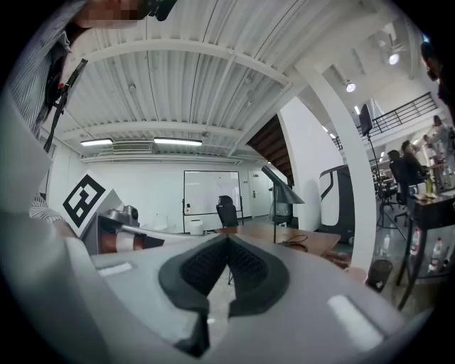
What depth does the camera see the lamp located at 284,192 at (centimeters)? Roughly 55.7 centimeters
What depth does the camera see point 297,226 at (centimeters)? Roughly 205.8 centimeters
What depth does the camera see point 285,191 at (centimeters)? Roughly 55.6 centimeters
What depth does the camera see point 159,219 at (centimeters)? Roughly 282.2 centimeters
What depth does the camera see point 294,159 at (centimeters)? Roughly 154.4 centimeters
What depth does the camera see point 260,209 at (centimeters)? Roughly 429.7 centimeters
